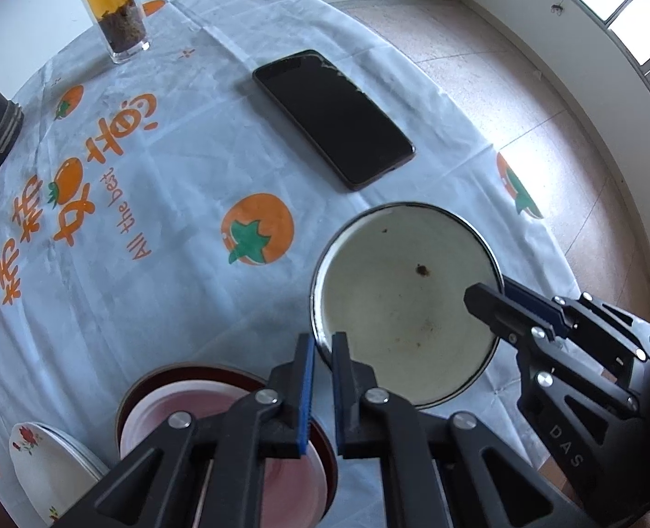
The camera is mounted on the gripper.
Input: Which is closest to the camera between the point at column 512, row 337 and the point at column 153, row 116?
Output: point at column 512, row 337
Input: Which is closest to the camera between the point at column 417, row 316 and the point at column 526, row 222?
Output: point at column 417, row 316
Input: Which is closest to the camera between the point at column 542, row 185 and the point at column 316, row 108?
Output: point at column 316, row 108
